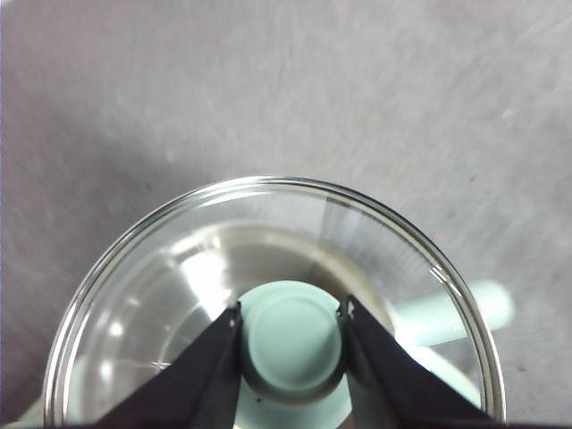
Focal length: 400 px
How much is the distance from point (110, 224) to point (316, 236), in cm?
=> The distance from point (110, 224) to point (316, 236) is 24.9 cm.
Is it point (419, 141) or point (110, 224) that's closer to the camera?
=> Of point (419, 141) and point (110, 224), the lower depth value goes to point (110, 224).
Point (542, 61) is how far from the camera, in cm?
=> The z-distance from the camera to point (542, 61) is 50.1 cm.
